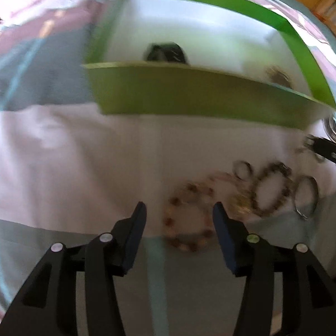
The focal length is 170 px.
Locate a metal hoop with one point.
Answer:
(306, 198)

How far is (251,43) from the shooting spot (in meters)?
0.216

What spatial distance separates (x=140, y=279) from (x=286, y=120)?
0.775 feet

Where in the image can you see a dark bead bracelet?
(270,191)

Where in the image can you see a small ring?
(243, 170)

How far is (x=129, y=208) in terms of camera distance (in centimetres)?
14.5

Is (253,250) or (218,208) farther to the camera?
(218,208)

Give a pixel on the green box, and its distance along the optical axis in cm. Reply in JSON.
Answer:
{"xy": [206, 102], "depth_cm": 14.2}

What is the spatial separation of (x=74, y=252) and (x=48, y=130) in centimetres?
13.2

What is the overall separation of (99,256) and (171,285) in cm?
10.7

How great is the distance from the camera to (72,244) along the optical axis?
0.130 meters

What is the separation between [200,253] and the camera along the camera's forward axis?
145 millimetres

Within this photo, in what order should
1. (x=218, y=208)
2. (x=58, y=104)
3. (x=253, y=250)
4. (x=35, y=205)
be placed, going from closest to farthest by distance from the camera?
(x=253, y=250) → (x=218, y=208) → (x=35, y=205) → (x=58, y=104)

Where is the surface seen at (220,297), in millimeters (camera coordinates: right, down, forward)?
(52, 138, 137)

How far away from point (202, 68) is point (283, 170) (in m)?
0.154

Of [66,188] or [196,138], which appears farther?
[196,138]

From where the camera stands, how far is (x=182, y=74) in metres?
0.106

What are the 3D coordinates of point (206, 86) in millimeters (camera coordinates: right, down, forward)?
(29, -62, 119)

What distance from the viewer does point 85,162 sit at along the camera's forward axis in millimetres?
146

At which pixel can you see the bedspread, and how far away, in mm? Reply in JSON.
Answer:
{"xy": [66, 158], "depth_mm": 143}

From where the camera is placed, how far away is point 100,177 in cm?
14.6

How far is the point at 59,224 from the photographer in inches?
5.18
